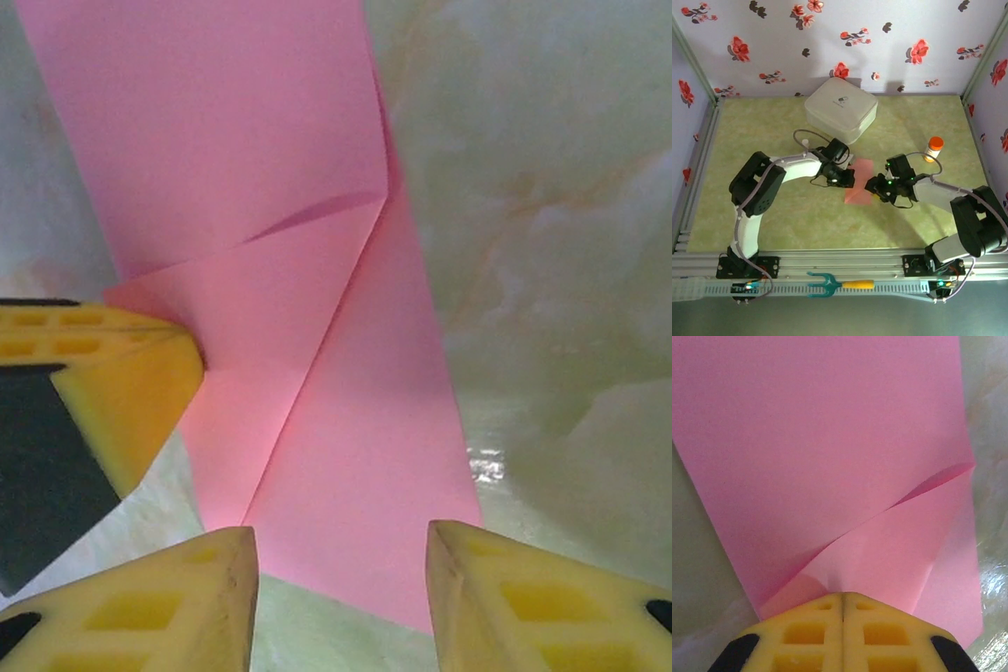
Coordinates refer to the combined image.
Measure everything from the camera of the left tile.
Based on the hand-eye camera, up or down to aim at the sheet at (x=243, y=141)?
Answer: up
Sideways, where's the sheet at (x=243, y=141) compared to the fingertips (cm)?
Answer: 2.0 centimetres to the left
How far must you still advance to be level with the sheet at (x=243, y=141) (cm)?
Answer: 4.9 centimetres
